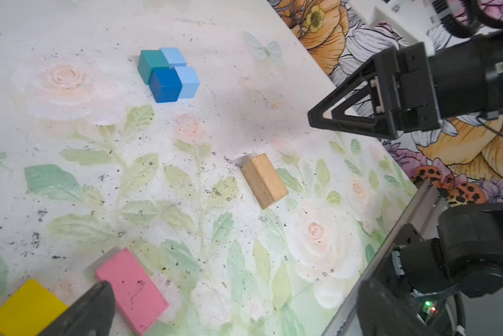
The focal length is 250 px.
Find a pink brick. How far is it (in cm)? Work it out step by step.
Pixel: (140, 299)
Edge pixels: (109, 260), (154, 321)
Span in the image = √((154 − 109)² + (321 − 260)²) = 76 px
Physical span ≈ 6.0 cm
Distance = focal length × physical span / span in the image = 250 × 6.0 / 76 = 19.7 cm
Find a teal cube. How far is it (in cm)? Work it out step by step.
Pixel: (153, 60)
Edge pixels: (139, 72), (162, 53)
Span in the image = √((162 − 139)² + (72 − 53)²) = 30 px
Physical span ≈ 4.0 cm
Distance = focal length × physical span / span in the image = 250 × 4.0 / 30 = 33.3 cm
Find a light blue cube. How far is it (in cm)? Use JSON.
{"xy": [185, 72], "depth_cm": 35.3}
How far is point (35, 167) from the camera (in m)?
0.234
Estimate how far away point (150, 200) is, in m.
0.268
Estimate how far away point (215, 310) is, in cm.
24.3
